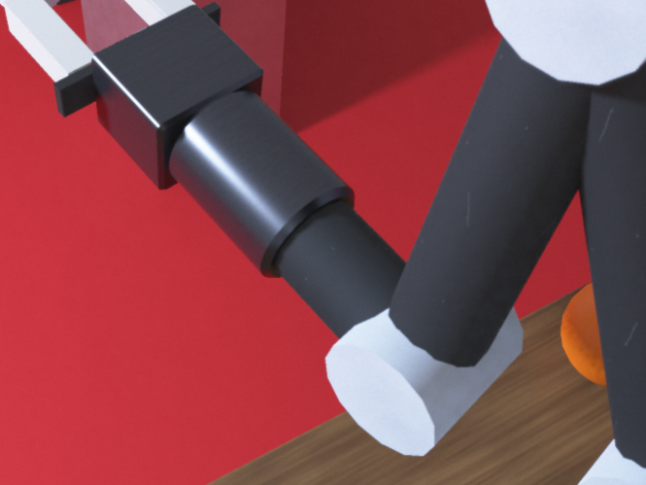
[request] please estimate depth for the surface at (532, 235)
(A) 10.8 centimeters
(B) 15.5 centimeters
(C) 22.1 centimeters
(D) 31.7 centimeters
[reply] (D)
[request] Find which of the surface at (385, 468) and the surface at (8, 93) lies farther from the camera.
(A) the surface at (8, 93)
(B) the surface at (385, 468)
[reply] (A)
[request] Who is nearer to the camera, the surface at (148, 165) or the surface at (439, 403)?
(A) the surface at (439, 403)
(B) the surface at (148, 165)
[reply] (A)
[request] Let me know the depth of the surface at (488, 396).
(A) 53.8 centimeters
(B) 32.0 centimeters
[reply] (A)
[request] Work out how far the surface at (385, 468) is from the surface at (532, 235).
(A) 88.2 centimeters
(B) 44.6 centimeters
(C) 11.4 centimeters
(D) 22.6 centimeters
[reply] (D)
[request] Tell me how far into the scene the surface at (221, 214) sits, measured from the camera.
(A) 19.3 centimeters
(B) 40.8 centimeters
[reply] (B)
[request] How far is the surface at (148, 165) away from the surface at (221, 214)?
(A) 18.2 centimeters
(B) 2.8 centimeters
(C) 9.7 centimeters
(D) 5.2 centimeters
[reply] (D)
